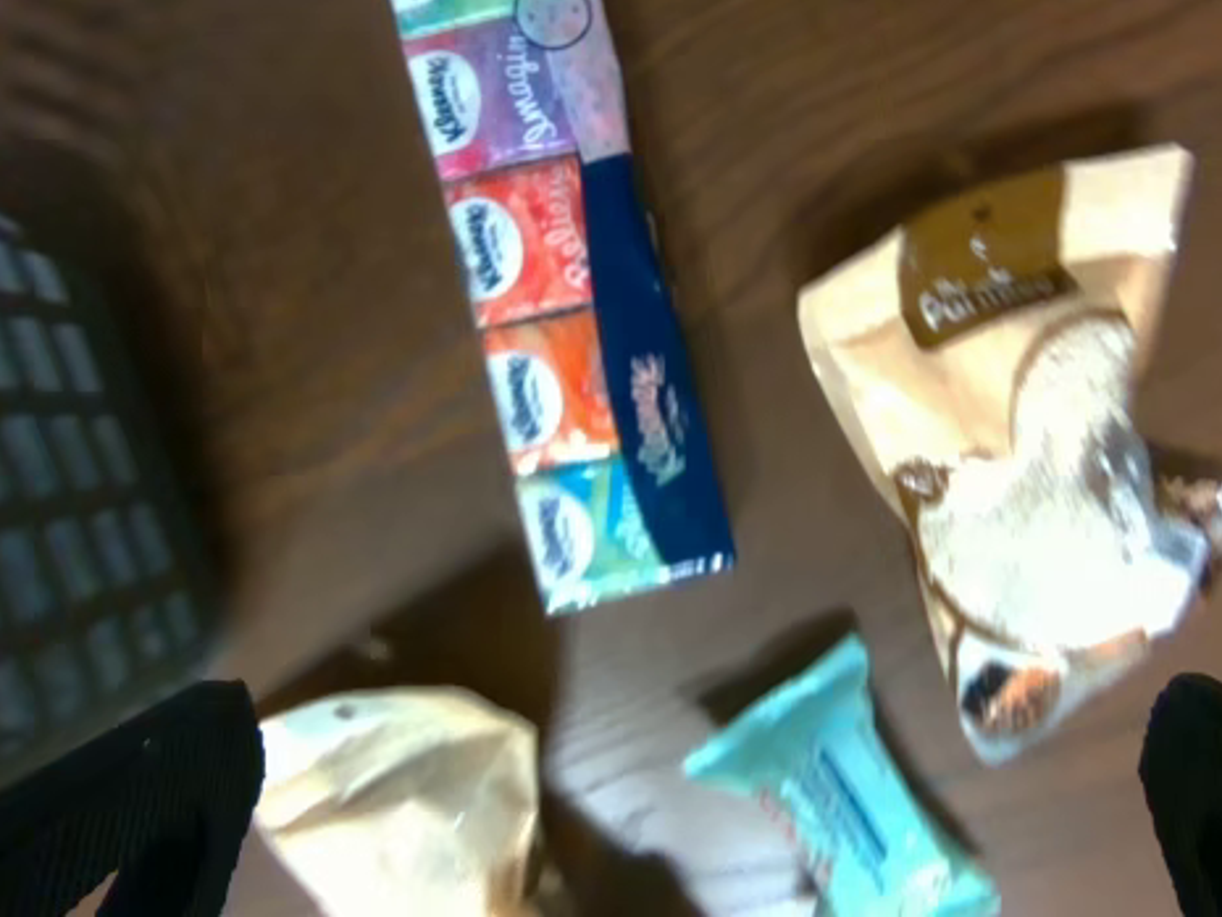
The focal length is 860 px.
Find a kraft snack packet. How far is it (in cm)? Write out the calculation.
Position in the image: (978, 327)
Opposite edges: (972, 192), (1156, 634)
Apparent size = sqrt((1156 - 972)^2 + (634 - 192)^2) = 479 px
Actual size ≈ 18.9 cm
Depth = focal length * actual size / apparent size = 860 * 18.9 / 479 = 33.9 cm
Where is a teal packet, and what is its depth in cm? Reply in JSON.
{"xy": [797, 758], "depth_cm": 33.3}
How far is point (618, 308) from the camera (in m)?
0.30
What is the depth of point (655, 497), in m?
0.31
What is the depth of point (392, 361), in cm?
36.1
